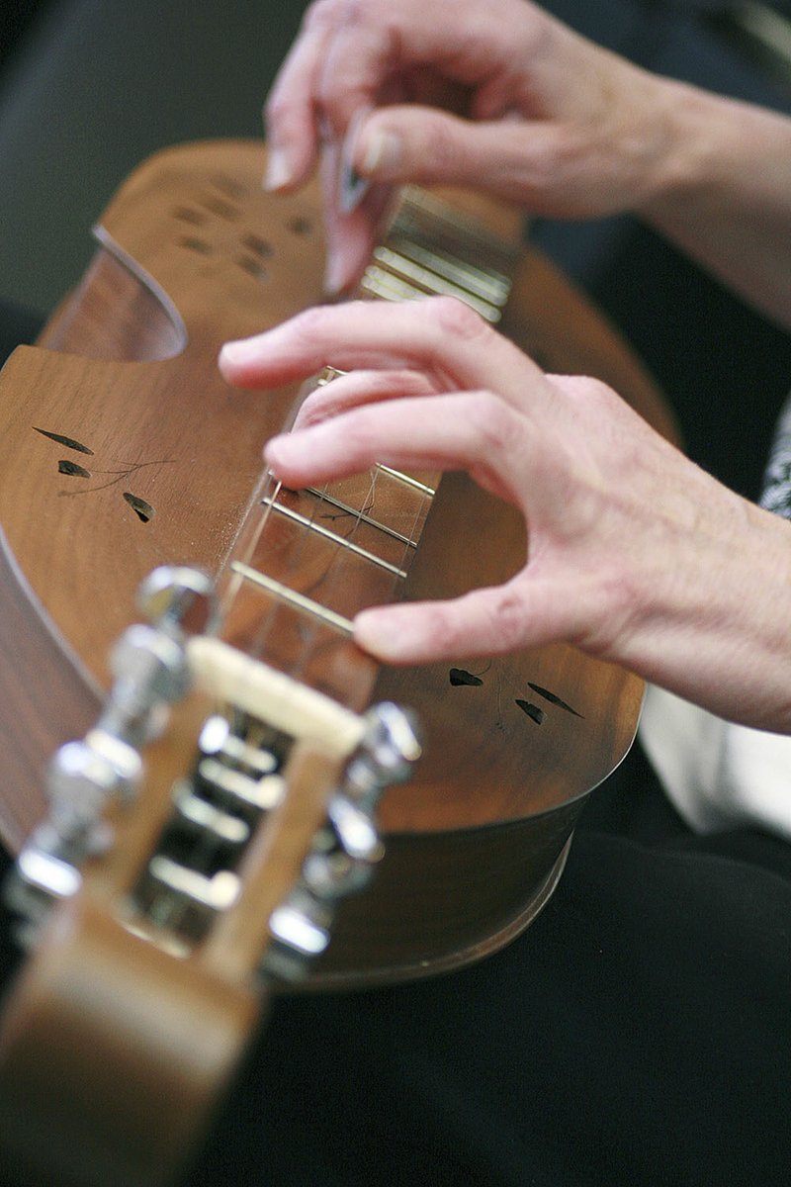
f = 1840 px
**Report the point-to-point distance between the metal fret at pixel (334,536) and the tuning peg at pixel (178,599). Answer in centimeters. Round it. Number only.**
8

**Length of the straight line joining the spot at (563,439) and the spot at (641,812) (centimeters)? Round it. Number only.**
18

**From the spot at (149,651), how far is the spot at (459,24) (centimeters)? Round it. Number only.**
35

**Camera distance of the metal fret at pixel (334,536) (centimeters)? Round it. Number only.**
45

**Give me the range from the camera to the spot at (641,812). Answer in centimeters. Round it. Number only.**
58

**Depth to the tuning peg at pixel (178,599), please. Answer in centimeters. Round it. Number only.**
37

